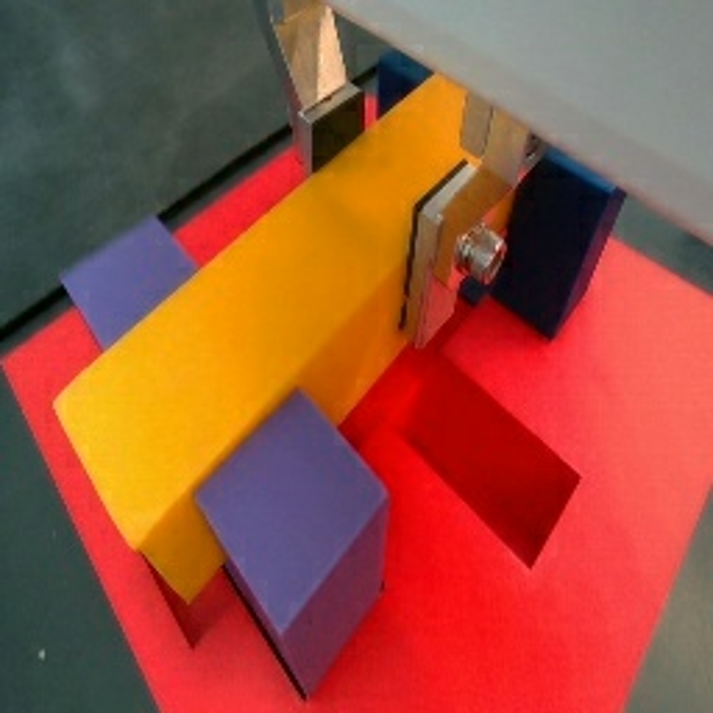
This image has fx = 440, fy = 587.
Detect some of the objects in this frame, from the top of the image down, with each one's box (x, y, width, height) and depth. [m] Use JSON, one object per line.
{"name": "dark blue block", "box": [376, 50, 56, 67], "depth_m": 0.178}
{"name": "dark blue block", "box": [493, 150, 131, 187], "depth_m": 0.150}
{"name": "red board", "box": [6, 156, 707, 557], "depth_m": 0.168}
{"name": "purple block", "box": [61, 217, 134, 131], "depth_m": 0.126}
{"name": "purple block", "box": [198, 393, 189, 301], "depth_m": 0.089}

